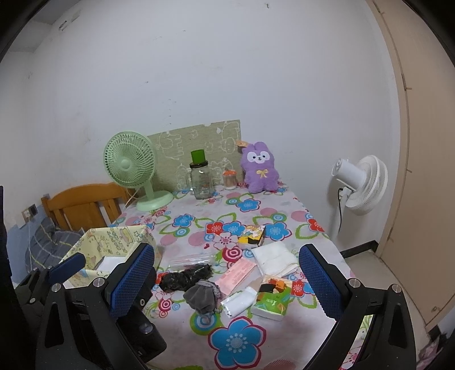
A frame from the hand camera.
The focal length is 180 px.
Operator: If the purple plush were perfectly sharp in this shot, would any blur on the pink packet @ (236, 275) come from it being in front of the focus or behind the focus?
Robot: In front of the focus.
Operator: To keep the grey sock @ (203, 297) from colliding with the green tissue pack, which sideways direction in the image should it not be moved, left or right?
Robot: Right.
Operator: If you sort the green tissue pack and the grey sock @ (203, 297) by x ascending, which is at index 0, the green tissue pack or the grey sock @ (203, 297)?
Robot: The grey sock.
